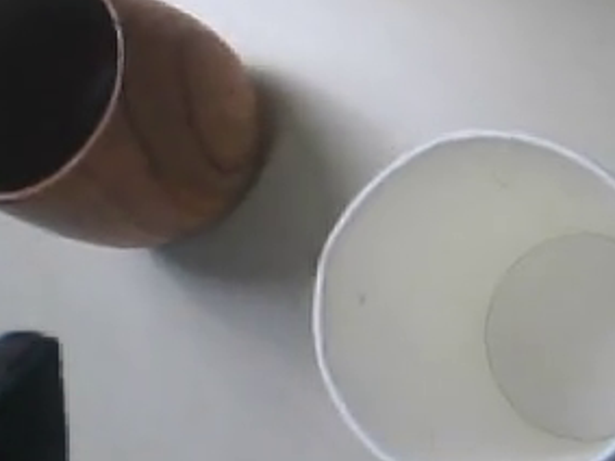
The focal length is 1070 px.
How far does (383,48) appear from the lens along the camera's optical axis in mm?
332

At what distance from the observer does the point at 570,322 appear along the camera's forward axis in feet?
0.94

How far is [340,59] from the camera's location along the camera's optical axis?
339 millimetres

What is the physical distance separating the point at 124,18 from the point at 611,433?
0.543 ft

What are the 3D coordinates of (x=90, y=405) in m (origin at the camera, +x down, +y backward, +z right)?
(0.055, -0.359, -0.069)

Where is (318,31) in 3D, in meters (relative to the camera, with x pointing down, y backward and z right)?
(-0.065, -0.345, 0.003)

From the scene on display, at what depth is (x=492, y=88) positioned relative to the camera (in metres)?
0.31

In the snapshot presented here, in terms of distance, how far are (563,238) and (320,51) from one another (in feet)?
0.34

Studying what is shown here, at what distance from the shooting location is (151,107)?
283 mm

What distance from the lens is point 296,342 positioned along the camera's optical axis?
0.33 m

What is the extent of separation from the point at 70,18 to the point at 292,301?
0.11 meters

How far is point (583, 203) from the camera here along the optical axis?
0.805ft

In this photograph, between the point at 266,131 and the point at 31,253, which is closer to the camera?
the point at 266,131

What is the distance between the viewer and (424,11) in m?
0.33

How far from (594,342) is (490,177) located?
6.9 centimetres

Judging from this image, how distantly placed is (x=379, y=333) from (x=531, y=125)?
93mm

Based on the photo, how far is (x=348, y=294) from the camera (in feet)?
0.78

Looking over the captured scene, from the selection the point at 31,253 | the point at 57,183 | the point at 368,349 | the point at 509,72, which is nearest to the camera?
the point at 368,349

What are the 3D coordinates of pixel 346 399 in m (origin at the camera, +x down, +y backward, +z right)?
(0.034, -0.223, 0.008)

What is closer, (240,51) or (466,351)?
(466,351)

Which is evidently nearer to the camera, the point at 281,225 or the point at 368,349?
the point at 368,349

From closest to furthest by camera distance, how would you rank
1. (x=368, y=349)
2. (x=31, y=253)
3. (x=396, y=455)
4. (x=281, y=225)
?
(x=396, y=455), (x=368, y=349), (x=281, y=225), (x=31, y=253)

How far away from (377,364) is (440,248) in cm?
3.6
